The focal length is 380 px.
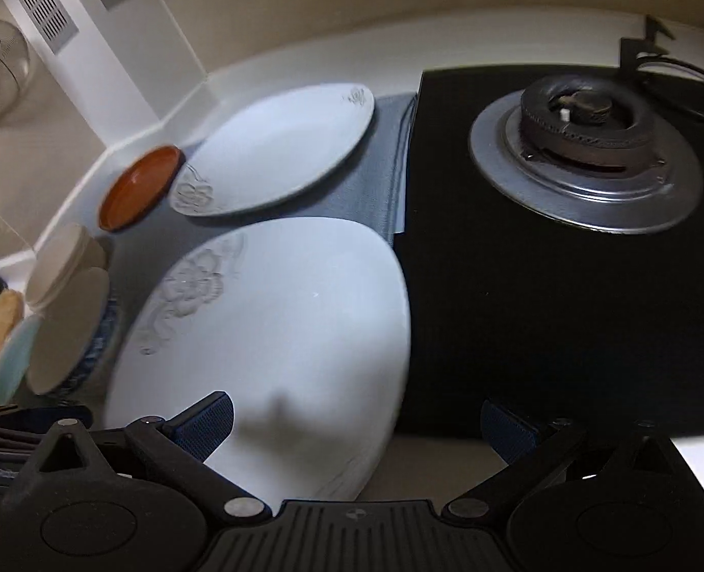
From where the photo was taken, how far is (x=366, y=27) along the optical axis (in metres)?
0.440

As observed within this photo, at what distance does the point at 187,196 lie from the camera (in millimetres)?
353

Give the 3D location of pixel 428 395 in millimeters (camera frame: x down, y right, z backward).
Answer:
(54, 38, -184)

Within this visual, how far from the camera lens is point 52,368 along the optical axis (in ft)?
0.720

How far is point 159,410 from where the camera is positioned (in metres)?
0.225

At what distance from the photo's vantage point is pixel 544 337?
181 millimetres

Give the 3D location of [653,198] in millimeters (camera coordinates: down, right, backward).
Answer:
(-64, 207, -198)

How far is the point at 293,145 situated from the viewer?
14.56 inches

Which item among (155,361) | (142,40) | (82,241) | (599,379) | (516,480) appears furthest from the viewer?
(142,40)

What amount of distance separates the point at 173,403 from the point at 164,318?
6.9 cm

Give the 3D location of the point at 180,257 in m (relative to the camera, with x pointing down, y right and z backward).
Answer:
(-0.027, -0.154, -0.322)

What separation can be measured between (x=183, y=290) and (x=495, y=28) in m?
0.474

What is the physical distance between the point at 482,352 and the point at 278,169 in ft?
0.849

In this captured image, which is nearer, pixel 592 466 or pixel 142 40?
pixel 592 466

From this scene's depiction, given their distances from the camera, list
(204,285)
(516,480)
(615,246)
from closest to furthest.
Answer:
(516,480) < (615,246) < (204,285)

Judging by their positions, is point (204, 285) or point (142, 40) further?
point (142, 40)

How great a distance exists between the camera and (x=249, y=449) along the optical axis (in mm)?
195

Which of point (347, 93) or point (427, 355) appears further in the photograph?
point (347, 93)

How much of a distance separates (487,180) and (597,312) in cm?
12.7

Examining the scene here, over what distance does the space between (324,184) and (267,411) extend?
18.6 centimetres

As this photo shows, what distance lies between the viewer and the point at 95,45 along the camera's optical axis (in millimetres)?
359

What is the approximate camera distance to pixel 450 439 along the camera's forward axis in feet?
0.554
